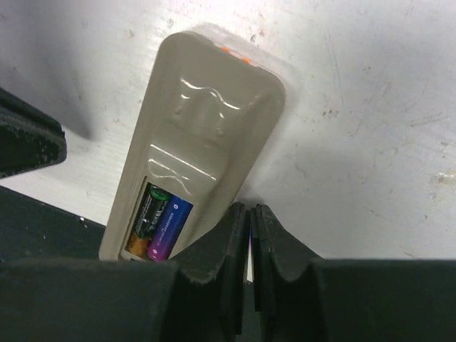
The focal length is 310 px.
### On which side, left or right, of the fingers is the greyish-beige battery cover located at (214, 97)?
Left

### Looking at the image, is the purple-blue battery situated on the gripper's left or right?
Left

